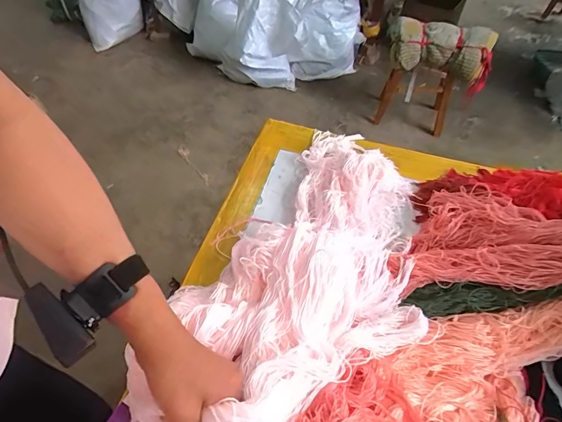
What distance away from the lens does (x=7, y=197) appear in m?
0.282

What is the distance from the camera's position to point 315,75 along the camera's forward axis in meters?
2.046

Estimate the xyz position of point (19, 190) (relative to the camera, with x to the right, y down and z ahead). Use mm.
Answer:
(-201, -15, 280)

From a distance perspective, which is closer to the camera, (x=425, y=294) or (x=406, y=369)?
(x=406, y=369)

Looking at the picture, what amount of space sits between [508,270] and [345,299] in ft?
0.651

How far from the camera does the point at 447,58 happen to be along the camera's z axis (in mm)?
1490

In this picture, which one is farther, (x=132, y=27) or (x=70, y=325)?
(x=132, y=27)

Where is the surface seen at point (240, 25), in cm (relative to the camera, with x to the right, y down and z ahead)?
(-18.3, -84.7, 166.8)

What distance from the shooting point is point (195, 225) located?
4.564ft

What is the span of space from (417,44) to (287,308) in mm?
1340

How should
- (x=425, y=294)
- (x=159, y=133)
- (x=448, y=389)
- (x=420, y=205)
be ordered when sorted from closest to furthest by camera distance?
(x=448, y=389), (x=425, y=294), (x=420, y=205), (x=159, y=133)

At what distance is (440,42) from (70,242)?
1531mm

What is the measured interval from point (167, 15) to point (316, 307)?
7.442ft

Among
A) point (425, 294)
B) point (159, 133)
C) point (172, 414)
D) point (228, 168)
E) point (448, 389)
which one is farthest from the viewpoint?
point (159, 133)

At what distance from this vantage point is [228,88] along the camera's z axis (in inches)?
79.85

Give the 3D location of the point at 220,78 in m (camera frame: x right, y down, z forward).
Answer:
(-0.349, -0.765, 2.105)

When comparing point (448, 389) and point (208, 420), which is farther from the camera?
point (448, 389)

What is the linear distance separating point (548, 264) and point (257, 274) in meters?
0.338

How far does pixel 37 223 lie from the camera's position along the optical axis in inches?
11.31

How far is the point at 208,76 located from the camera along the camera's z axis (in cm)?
206.6

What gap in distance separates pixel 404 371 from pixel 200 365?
230 mm

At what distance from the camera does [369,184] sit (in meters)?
0.568

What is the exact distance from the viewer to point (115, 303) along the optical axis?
0.998 ft
